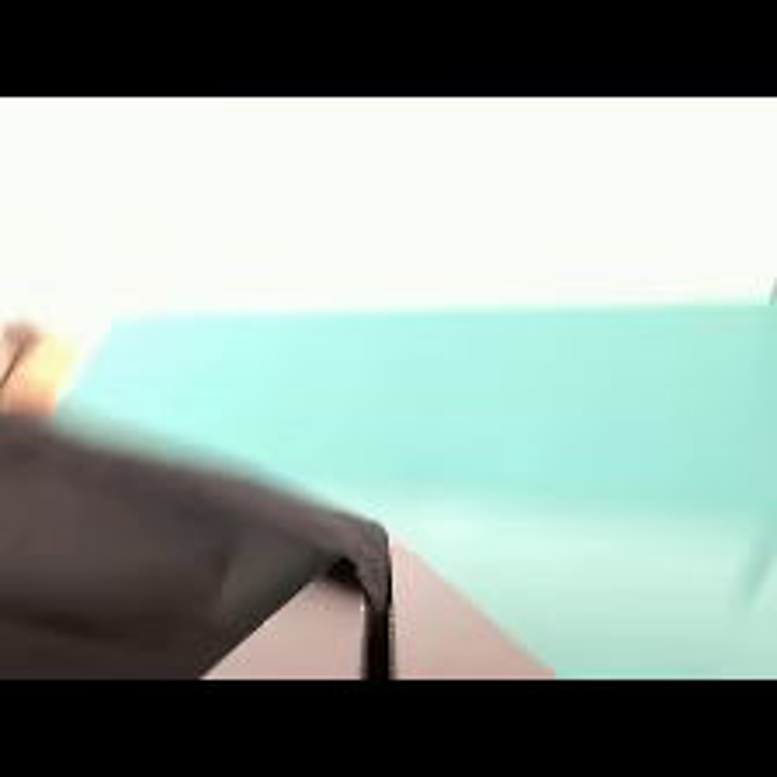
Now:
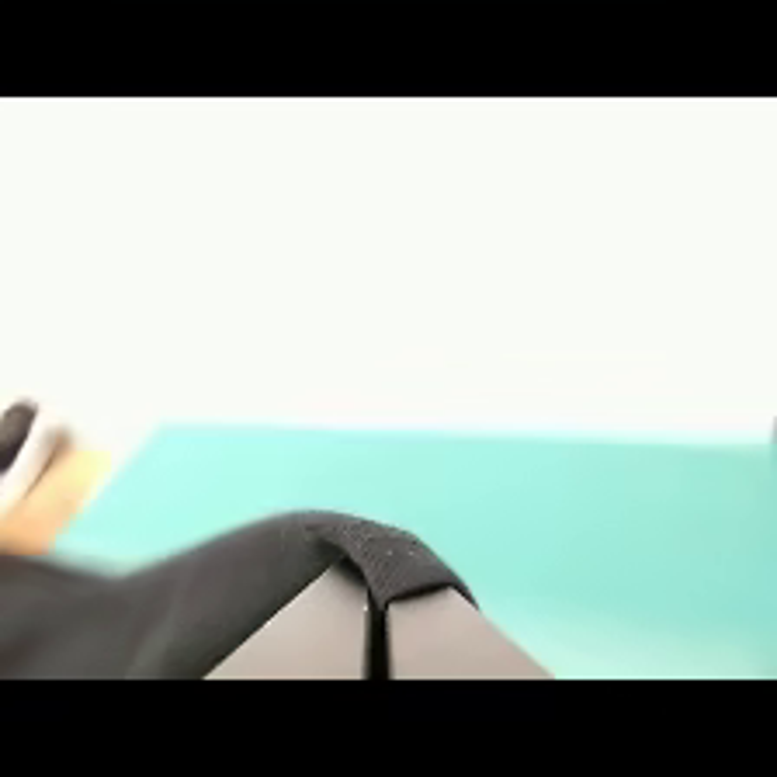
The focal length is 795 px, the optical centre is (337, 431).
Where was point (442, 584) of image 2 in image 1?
on the gripper
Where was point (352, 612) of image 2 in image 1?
moved
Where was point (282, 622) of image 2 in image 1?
on the gripper
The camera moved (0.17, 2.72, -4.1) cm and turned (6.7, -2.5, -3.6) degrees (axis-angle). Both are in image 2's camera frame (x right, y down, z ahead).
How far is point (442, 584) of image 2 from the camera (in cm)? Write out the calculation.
Match in image 1: it moves with the camera, so can't triangulate
Estimated depth ~ 13.9 cm
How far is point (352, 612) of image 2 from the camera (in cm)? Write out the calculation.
Match in image 1: it moved, so can't triangulate
Estimated depth ~ 13.1 cm
